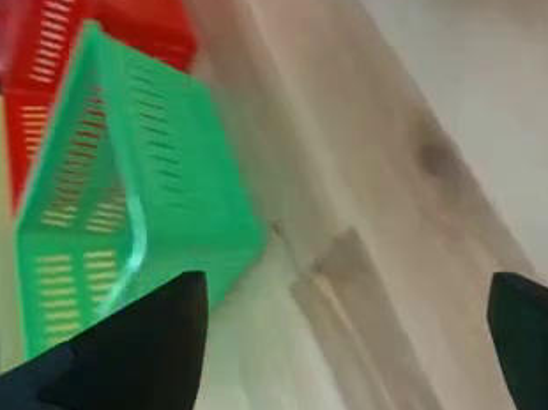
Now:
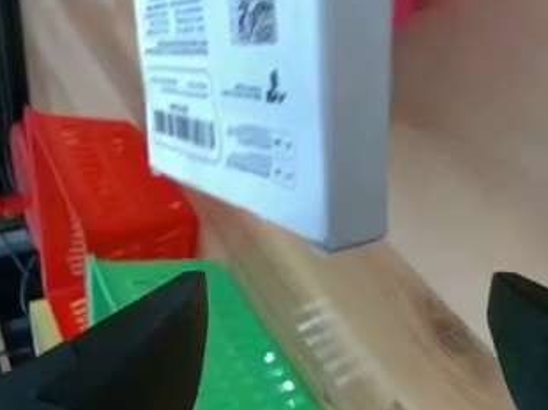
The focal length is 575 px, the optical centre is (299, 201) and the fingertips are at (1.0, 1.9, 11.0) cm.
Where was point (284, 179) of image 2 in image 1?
out of view
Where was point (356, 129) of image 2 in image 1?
out of view
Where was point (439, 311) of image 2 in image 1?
[432, 136]
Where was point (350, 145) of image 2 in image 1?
out of view
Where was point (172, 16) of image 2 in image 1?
out of view
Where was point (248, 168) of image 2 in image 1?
out of view
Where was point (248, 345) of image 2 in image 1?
[217, 155]
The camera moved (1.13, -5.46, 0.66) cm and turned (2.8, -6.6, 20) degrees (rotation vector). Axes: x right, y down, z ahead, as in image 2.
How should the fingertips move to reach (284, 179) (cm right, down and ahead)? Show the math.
In image 1: out of view, so can't triangulate
Depth ≈ 10.3 cm
Right of the camera = (x − centre x) × depth / focal length = (284 − 299) × 10.3 / 575 = -0.3 cm
Down from the camera = (y − centre y) × depth / focal length = (179 − 201) × 10.3 / 575 = -0.4 cm
Offset = (right, down, depth) − fingertips = (-0.3, -0.4, 10.3) − (1.0, 1.9, 11.0) = (-1.3, -2.3, -0.7) cm
Between the fingers? no
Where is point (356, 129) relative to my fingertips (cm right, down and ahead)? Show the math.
In image 1: out of view, so can't triangulate
Depth ≈ 9.3 cm
Right of the camera = (x − centre x) × depth / focal length = (356 − 299) × 9.3 / 575 = 0.9 cm
Down from the camera = (y − centre y) × depth / focal length = (129 − 201) × 9.3 / 575 = -1.2 cm
Offset = (right, down, depth) − fingertips = (0.9, -1.2, 9.3) − (1.0, 1.9, 11.0) = (-0.1, -3.1, -1.7) cm
Between the fingers? no
